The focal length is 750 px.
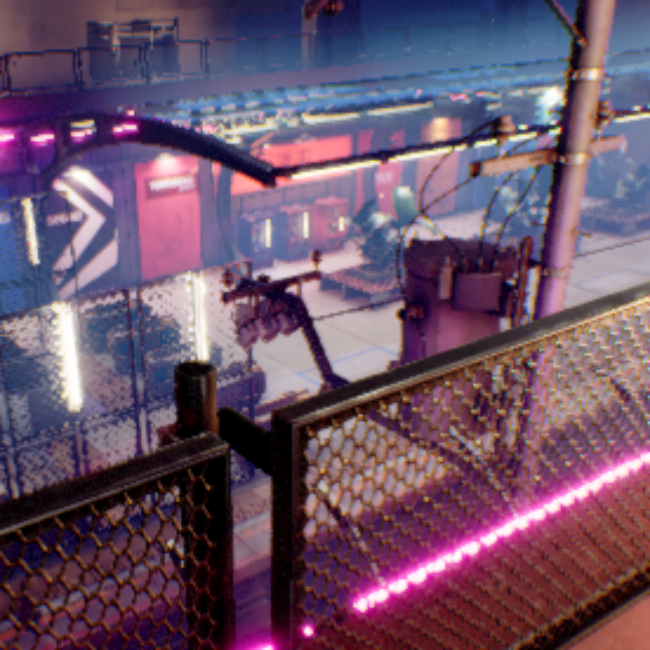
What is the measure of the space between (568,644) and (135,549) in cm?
1230

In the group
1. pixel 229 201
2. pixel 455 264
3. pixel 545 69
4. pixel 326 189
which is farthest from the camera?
pixel 326 189

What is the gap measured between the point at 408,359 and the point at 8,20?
139 feet

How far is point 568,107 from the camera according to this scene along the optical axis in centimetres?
556

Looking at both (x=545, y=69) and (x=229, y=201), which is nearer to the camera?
(x=545, y=69)

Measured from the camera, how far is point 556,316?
2019 millimetres

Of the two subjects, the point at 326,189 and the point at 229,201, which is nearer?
the point at 229,201

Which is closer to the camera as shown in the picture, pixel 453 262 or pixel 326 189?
pixel 453 262

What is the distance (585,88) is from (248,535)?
10.9 metres

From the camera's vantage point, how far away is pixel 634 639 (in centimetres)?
311

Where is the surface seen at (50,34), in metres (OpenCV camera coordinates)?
(-16.15, -16.98, 42.28)

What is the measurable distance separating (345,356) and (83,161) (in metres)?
11.1

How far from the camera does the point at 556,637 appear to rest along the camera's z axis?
8.49 ft

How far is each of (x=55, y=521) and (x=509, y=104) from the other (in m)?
39.5

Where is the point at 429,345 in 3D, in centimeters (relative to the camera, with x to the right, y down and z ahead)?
(80, 18, 660)

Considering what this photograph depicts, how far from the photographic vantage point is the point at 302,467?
1576 mm

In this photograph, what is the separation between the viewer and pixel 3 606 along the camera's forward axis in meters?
11.9

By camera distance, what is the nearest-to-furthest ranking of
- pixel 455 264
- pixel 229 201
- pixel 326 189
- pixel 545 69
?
pixel 455 264
pixel 545 69
pixel 229 201
pixel 326 189

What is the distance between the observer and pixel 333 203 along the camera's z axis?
103 ft

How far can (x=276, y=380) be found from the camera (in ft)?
67.7

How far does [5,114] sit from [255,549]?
1636 cm

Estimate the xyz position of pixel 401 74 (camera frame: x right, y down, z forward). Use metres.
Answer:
(2.80, -10.41, 33.19)

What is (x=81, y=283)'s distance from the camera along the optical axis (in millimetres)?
25737
